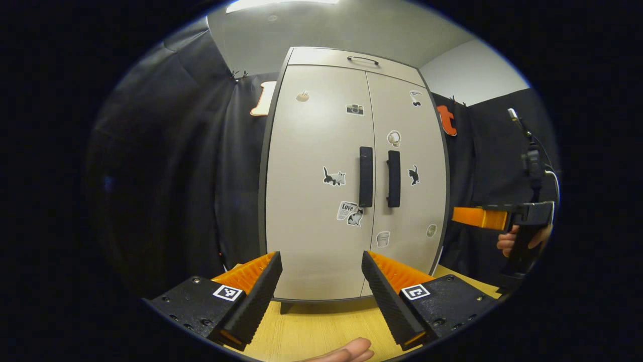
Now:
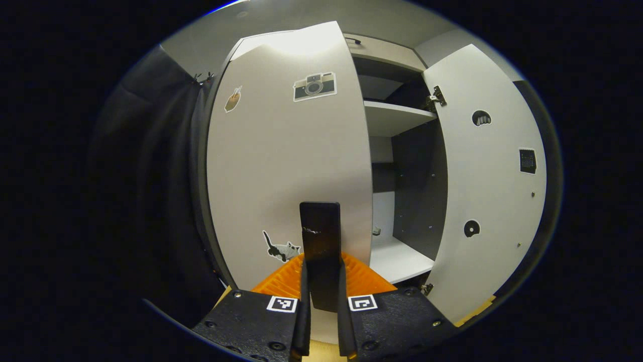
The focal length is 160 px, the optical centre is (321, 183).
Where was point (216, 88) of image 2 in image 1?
[282, 82]
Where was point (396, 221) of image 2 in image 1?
hidden
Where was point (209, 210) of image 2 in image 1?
[269, 159]
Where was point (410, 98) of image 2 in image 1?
hidden
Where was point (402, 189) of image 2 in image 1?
hidden
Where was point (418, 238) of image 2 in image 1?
hidden
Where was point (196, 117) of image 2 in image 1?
[231, 108]
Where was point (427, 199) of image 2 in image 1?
hidden
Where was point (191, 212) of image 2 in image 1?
[213, 189]
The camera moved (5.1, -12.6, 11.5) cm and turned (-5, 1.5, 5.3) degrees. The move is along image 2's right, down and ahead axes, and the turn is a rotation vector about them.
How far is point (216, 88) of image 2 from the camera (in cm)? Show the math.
In image 1: (282, 82)
Lens distortion: too large to triangulate
Estimated depth ~ 20.1 cm
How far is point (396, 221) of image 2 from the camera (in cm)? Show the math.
In image 1: hidden, so can't triangulate
Estimated depth ~ 54.9 cm
